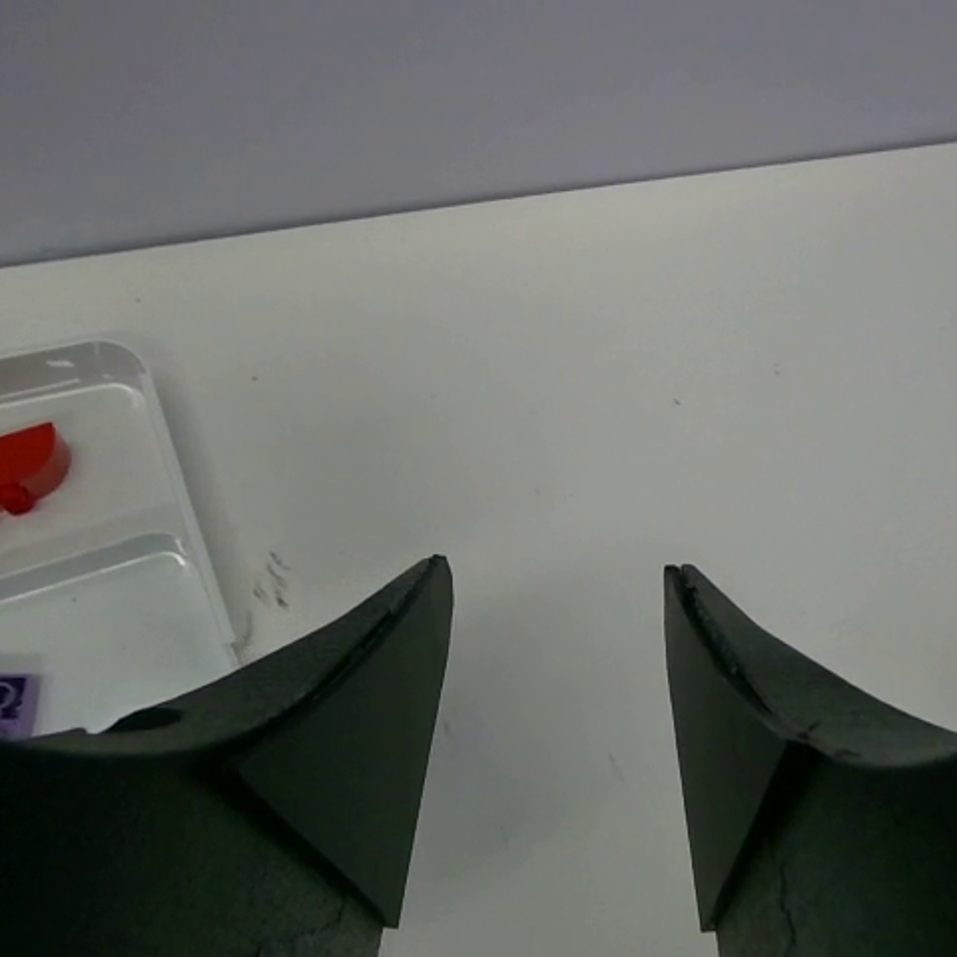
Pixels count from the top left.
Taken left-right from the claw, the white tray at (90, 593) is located 19.9 cm to the left.
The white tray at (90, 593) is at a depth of 31.9 cm.
